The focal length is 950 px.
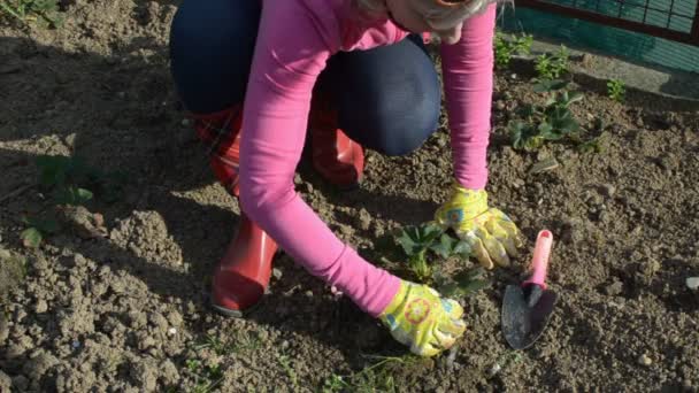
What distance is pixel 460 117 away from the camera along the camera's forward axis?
2.40 metres

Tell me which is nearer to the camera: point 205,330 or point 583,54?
point 205,330

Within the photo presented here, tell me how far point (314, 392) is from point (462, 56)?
0.87 metres

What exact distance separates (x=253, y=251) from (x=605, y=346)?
34.5 inches

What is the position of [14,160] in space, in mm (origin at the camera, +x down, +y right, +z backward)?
(-103, -957, -2725)

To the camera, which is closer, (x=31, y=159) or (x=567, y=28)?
(x=31, y=159)

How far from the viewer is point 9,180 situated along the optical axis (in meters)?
2.66

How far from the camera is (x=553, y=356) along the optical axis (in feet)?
7.33

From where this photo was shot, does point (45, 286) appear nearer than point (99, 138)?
Yes

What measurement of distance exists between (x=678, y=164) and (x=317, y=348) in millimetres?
1203

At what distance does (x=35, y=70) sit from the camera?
304 centimetres

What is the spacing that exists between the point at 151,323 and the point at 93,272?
22 centimetres

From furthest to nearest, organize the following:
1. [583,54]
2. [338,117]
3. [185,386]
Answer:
[583,54] > [338,117] > [185,386]

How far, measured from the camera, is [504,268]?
2.44 m

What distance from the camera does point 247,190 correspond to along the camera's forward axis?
6.77 ft

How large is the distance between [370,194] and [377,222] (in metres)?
0.13

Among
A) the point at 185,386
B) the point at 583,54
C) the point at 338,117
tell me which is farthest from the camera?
the point at 583,54

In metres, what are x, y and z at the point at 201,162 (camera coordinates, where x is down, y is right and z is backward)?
(-0.10, -0.43, -2.75)

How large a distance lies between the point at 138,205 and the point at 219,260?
11.4 inches

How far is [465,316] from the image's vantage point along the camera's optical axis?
2314 millimetres

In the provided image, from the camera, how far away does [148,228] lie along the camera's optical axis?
247 cm

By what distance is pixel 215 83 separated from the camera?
243 centimetres

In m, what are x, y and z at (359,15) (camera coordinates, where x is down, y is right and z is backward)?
(-0.37, 0.02, -1.93)
